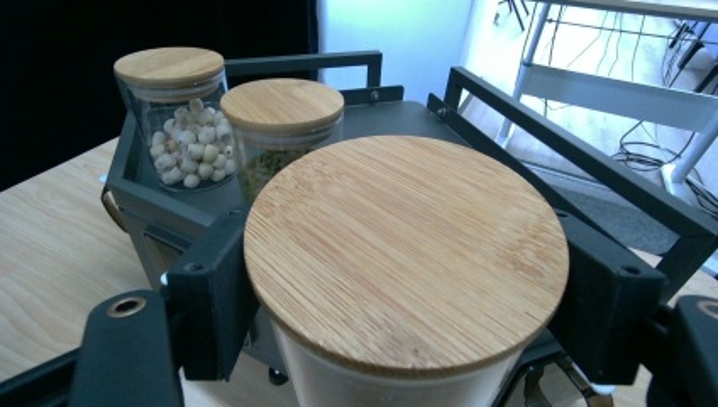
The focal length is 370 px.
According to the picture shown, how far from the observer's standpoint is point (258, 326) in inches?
9.97

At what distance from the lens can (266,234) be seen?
2.54 inches

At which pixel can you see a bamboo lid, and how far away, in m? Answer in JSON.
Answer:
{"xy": [407, 255], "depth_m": 0.060}

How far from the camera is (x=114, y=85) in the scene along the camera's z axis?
119.0 centimetres

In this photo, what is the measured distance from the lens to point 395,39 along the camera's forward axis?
5.424 feet

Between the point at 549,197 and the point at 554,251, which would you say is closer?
the point at 554,251

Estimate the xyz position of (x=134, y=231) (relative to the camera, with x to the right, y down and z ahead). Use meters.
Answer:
(-0.161, 0.021, 0.264)

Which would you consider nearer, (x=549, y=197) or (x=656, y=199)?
(x=656, y=199)

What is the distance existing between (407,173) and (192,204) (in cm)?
22.7

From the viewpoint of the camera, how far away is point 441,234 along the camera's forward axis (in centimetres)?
6.3

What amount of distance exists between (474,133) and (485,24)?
5.814 feet

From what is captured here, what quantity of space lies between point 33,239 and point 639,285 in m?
0.53

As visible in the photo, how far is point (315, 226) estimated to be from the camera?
65mm

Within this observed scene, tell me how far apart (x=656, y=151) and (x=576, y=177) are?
58.0cm

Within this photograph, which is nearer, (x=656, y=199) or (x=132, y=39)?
(x=656, y=199)

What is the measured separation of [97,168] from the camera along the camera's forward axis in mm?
503

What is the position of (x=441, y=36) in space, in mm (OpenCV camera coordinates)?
(355, -710, 1568)

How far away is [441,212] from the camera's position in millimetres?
67
